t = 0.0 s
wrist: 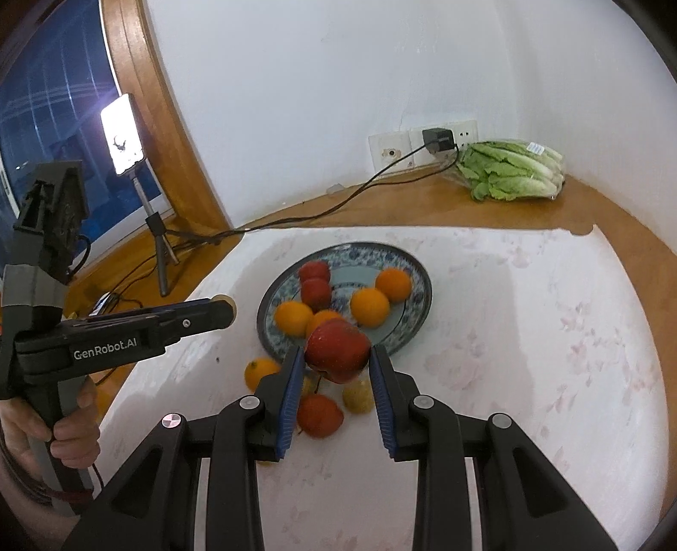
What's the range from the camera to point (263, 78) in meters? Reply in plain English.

Point (263, 78) sits 0.372 metres from the camera.

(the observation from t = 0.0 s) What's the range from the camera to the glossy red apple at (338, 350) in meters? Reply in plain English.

The depth at the glossy red apple at (338, 350) is 0.112 metres.

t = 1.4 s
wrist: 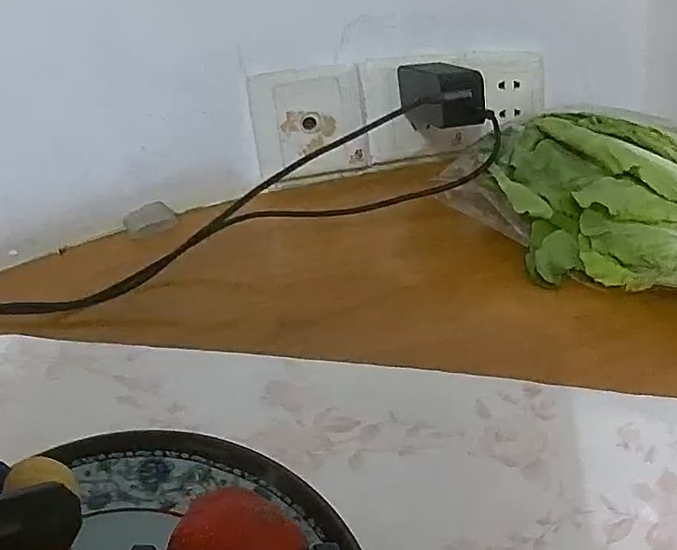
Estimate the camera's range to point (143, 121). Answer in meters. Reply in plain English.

The estimated depth of point (143, 121) from the camera is 0.388 metres.

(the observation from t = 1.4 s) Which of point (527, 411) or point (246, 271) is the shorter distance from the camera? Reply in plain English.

Out of point (527, 411) and point (246, 271), closest to the camera is point (527, 411).

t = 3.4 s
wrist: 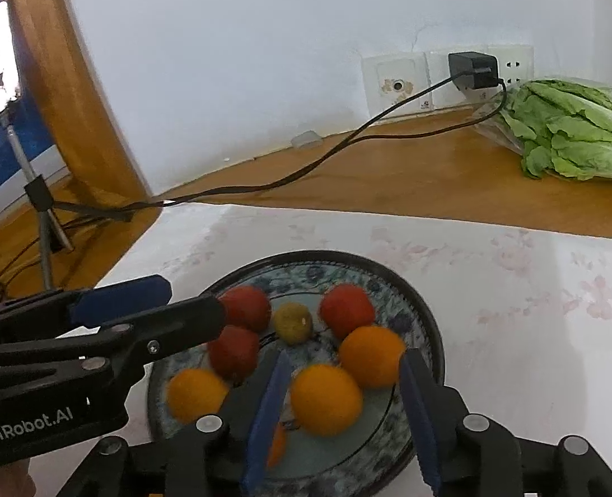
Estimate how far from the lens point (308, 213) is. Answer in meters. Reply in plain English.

The range from the camera to point (308, 213) is 0.316 metres.

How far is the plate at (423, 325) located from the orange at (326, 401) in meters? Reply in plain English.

The straight-line distance between the plate at (423, 325) and the orange at (326, 401) is 0.069 metres.

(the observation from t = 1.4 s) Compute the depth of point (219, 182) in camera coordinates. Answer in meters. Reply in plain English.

Looking through the camera, point (219, 182) is about 0.428 metres away.

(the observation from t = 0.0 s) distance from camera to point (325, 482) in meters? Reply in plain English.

Looking through the camera, point (325, 482) is about 0.140 metres away.

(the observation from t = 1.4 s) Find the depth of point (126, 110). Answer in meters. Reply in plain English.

Point (126, 110) lies at roughly 0.380 metres from the camera.

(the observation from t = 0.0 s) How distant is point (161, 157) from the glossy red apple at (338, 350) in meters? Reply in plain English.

The glossy red apple at (338, 350) and point (161, 157) sit about 0.517 metres from each other.

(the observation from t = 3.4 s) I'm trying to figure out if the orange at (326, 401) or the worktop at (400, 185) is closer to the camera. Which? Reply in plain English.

Between the worktop at (400, 185) and the orange at (326, 401), the nearer to the camera turns out to be the orange.

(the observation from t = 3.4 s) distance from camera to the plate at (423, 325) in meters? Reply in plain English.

The z-distance from the camera to the plate at (423, 325) is 0.175 metres.

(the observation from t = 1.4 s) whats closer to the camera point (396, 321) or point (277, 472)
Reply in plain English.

From the camera's viewpoint, the closer of point (396, 321) and point (277, 472) is point (277, 472).

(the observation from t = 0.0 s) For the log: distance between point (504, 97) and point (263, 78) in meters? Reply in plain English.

As the crow flies, point (504, 97) to point (263, 78) is 0.547 metres.

